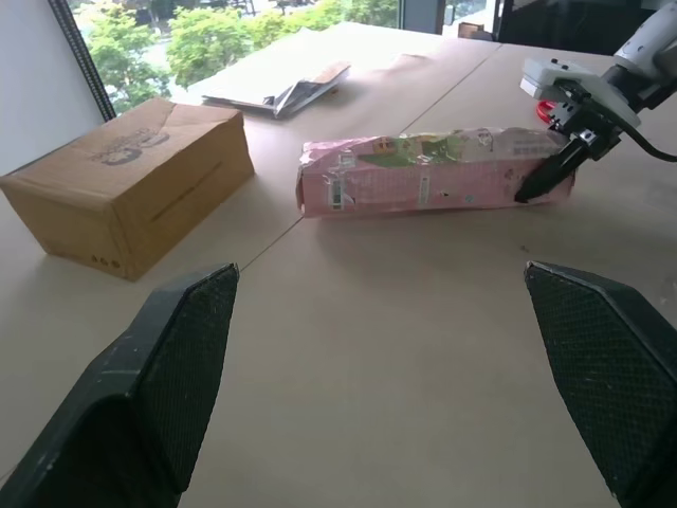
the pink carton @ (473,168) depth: 0.39 metres
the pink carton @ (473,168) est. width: 0.07 metres
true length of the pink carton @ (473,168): 0.22 metres
